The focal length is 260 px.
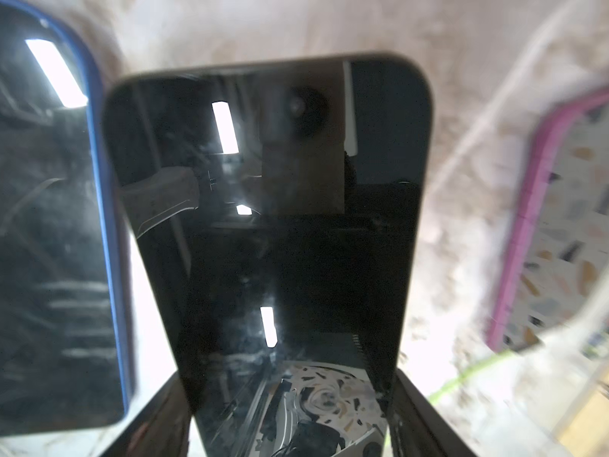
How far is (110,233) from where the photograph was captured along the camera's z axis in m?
0.077

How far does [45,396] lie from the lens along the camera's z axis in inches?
3.63

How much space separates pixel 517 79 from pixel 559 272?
111mm

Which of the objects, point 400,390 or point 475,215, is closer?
point 400,390

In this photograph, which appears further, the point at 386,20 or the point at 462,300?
the point at 462,300

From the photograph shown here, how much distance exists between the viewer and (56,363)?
0.087 metres

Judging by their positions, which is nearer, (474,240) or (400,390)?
(400,390)

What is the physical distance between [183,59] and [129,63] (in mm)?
14

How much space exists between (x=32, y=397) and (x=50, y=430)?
2.3 centimetres

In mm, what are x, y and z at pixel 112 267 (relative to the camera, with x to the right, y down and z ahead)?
(-63, 12, 81)

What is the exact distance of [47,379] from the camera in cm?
8.9

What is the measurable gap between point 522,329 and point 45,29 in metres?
0.250

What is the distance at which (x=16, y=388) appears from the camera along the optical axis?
0.087 metres

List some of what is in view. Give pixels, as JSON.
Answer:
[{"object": "dark grey phone", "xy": [267, 178]}]

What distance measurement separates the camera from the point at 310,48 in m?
0.077

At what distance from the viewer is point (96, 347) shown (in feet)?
0.293

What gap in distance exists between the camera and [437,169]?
10.9 centimetres

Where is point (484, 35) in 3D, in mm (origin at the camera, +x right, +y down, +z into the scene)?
(59, -60, 91)
